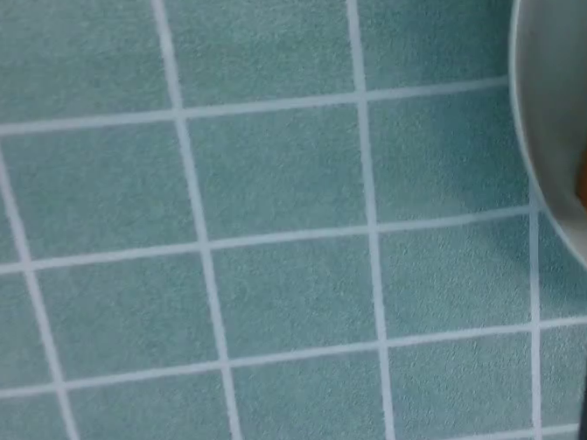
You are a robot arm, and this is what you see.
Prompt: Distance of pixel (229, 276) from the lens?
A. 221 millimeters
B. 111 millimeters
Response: A

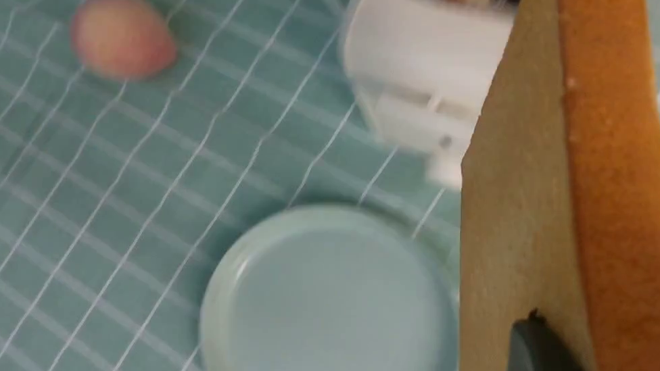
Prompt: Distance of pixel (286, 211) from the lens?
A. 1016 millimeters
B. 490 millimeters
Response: B

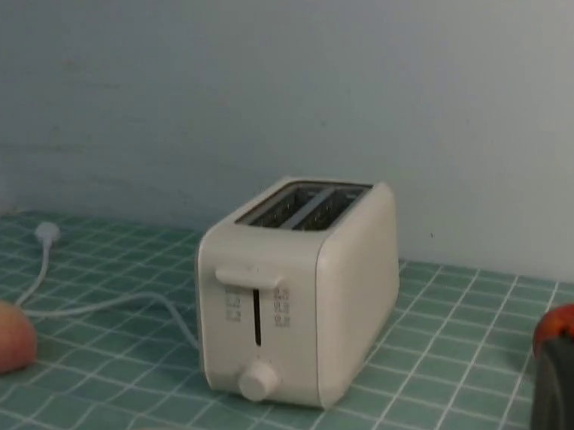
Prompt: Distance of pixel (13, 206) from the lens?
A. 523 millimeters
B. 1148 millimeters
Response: B

